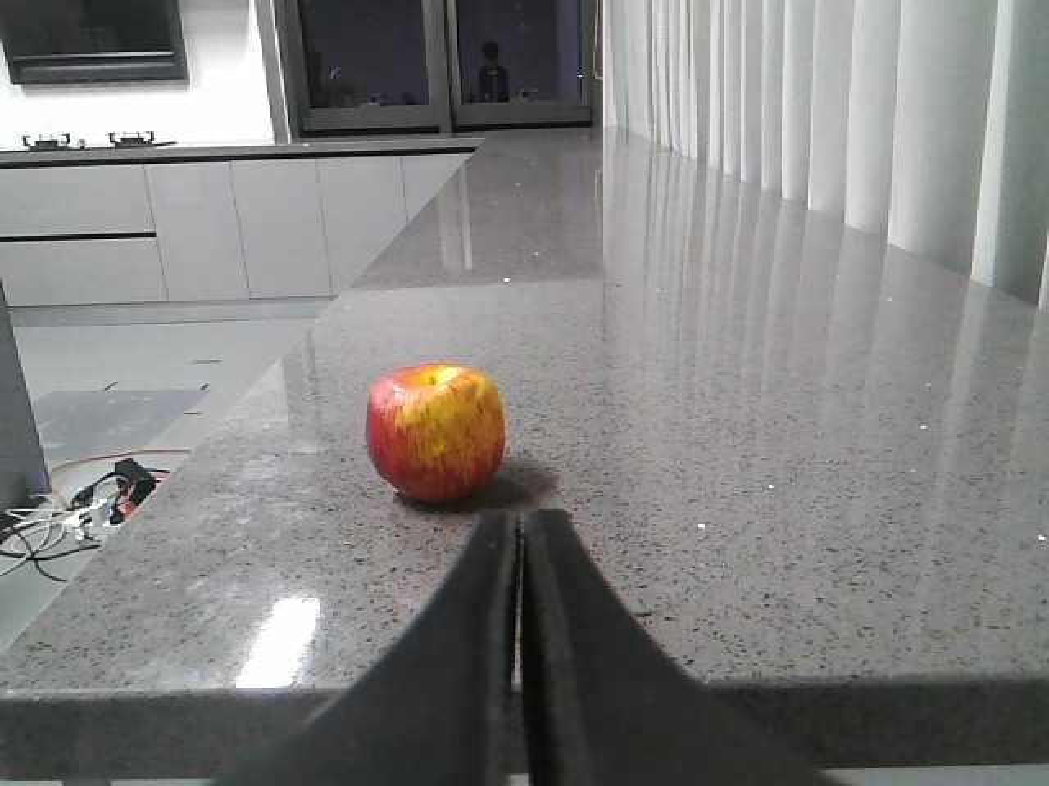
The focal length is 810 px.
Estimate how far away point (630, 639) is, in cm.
8.5
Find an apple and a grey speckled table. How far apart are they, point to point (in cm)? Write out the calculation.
Apple: at (435, 429), depth ≈ 39.2 cm
Grey speckled table: at (787, 493), depth ≈ 41.4 cm
Difference in the image plane ≈ 18.1 cm
Depth difference = 41.4 - 39.2 = 2.2 cm
Straight-line distance = √(difference in the image plane² + depth difference²) = √(18.1² + 2.2²) = 18.2 cm
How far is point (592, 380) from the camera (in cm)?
58.9
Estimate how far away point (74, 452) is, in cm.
265.2
